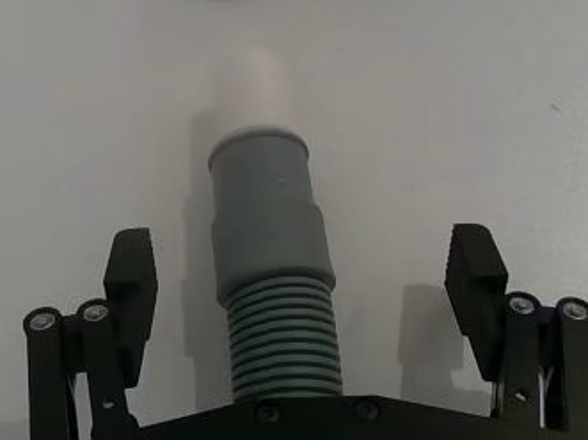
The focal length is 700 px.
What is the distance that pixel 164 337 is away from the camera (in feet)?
0.48

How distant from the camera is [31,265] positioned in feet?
0.50

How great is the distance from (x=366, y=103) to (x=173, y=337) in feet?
0.27

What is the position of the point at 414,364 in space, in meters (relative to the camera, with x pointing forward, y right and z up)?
(0.149, 0.025, -0.030)

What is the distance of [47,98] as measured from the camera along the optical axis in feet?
0.58

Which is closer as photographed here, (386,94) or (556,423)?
(556,423)

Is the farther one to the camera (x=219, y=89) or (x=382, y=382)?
(x=219, y=89)

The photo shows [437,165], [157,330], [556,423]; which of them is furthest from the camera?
[437,165]

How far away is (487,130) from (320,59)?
50 millimetres

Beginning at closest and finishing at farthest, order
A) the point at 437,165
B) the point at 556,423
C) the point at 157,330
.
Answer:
the point at 556,423
the point at 157,330
the point at 437,165

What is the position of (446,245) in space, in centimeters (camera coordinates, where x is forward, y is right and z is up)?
(16.6, 3.6, -0.6)

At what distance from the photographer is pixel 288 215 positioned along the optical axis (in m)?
0.15

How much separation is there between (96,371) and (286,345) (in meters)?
0.04

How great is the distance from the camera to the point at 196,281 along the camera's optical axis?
6.08 inches

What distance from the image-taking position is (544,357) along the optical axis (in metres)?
0.14

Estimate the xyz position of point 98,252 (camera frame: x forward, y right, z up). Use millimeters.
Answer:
(156, -44, -7)

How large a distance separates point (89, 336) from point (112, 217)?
3.8 centimetres

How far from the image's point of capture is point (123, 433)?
102 mm

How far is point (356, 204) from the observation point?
170mm

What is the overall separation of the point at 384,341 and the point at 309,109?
66 mm

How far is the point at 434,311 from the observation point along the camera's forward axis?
0.16 m

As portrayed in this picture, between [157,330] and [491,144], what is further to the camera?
[491,144]

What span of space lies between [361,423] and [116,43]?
132 millimetres
